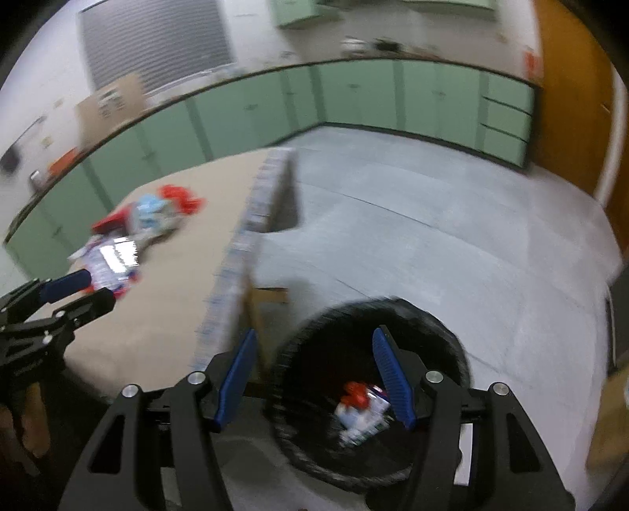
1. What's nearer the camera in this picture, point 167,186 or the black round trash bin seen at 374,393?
Point 167,186.
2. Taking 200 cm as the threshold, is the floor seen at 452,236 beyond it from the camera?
No.
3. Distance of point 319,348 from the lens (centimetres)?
Approximately 46 cm.
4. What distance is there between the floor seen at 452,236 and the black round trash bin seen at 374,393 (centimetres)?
Approximately 80 cm.
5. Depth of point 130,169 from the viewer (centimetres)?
Approximately 123 cm.
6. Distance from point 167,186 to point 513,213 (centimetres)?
Approximately 154 cm.
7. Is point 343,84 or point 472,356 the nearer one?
Point 472,356.
